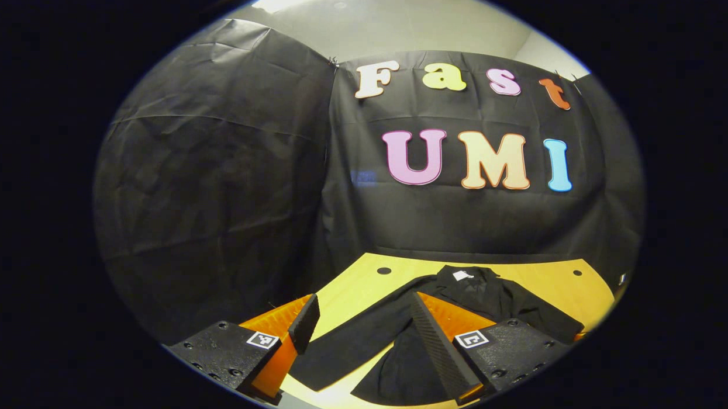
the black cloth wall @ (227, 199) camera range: 44.1 centimetres
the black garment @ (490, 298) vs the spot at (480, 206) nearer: The black garment @ (490, 298)
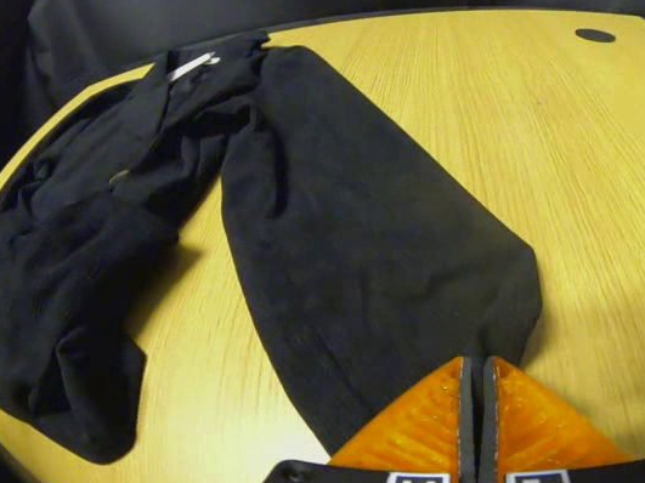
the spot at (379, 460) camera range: 8.2 centimetres
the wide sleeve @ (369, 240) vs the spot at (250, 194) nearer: The wide sleeve @ (369, 240)
